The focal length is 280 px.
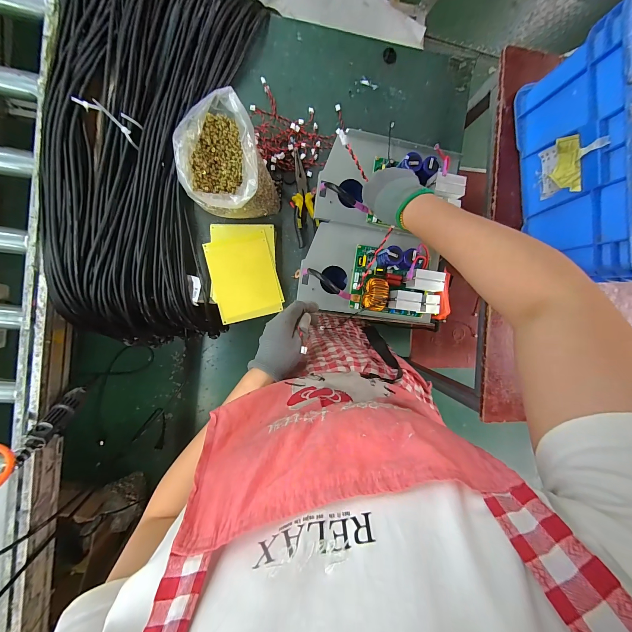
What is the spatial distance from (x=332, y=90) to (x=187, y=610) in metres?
0.791

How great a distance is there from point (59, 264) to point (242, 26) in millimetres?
583

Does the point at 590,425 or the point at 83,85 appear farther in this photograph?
the point at 83,85

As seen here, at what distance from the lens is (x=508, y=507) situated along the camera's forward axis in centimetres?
15.9

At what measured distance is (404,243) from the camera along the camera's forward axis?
1.801 ft

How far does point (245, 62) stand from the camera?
57.3cm

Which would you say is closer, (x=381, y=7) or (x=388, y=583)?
(x=388, y=583)

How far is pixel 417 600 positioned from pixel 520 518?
6.9 cm

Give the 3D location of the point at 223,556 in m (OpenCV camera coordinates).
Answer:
(-0.061, 0.160, 0.189)

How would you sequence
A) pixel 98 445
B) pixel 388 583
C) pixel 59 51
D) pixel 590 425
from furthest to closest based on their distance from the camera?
1. pixel 98 445
2. pixel 59 51
3. pixel 590 425
4. pixel 388 583

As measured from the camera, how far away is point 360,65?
0.610 meters

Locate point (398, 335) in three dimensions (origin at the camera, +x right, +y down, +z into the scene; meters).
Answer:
(0.315, 0.074, 1.078)

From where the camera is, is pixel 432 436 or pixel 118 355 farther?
pixel 118 355

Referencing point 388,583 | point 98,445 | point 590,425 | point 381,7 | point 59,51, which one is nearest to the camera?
point 388,583

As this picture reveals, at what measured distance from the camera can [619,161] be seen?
0.429m

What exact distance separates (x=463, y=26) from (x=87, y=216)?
1872mm

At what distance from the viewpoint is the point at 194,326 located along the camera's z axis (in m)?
0.639

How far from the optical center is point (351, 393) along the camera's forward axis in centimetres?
32.9

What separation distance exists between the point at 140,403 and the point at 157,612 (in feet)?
4.385

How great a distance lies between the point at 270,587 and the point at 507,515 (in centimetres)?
13.8

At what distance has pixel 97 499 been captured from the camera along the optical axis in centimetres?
112.1

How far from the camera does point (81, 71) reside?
0.509m

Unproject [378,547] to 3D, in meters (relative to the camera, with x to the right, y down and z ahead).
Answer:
(0.036, 0.134, 0.164)
